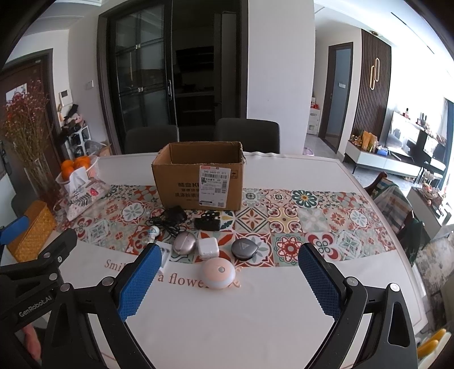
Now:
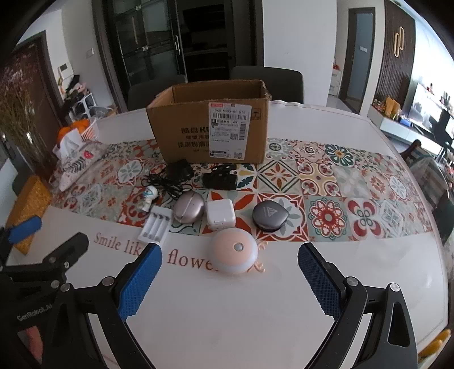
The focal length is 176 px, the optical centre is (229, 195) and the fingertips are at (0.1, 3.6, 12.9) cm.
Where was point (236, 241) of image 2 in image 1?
[219, 266]
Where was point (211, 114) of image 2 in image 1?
[201, 174]
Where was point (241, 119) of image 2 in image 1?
[223, 178]
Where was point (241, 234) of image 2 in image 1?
[223, 261]
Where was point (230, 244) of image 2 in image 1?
[215, 267]
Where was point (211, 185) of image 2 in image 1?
[201, 227]
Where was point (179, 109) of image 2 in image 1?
[177, 168]
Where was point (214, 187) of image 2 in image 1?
[202, 228]
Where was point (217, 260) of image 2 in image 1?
[206, 279]
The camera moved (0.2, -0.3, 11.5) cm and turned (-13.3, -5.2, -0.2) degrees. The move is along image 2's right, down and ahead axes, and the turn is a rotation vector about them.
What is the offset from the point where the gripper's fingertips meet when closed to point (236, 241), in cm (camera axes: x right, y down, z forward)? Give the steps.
Same point in image 1: (219, 266)
Lens distortion: too large to triangulate
Estimated depth: about 24.0 cm
Right of the camera: about 1.0 cm
Down from the camera: about 6.5 cm
Offset = (right, down, depth) - fingertips = (1.0, 6.5, 24.0) - (0.1, 3.6, 12.9) = (0.9, 2.9, 11.1) cm
Between the fingers? no
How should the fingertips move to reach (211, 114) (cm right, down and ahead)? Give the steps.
Same point in image 1: (201, 174)
Lens distortion: too large to triangulate
Estimated depth: about 29.0 cm
Right of the camera: about -3.2 cm
Down from the camera: about -14.5 cm
Offset = (right, down, depth) - fingertips = (-3.2, -14.5, 29.0) - (0.1, 3.6, 12.9) = (-3.3, -18.1, 16.1) cm
Between the fingers? no
